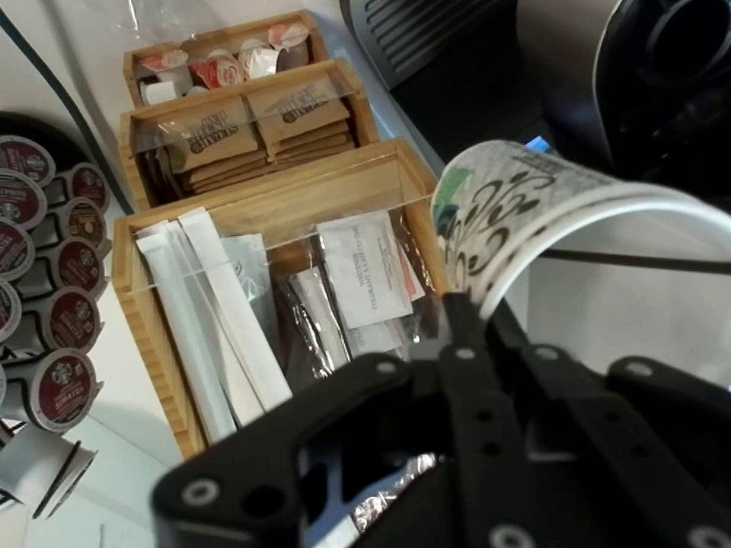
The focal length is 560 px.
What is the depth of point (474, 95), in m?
0.488
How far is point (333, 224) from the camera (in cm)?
32.8
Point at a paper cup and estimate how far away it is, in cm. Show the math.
Pixel: (38, 469)
Edge pixels: (9, 441), (71, 491)
Apparent span = sqrt((71 - 9)^2 + (491 - 441)^2) = 80 px
Real span ≈ 4.6 cm
Distance from the camera = focal length * real span / apparent span = 560 * 4.6 / 80 = 32.2 cm
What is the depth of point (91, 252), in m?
0.431
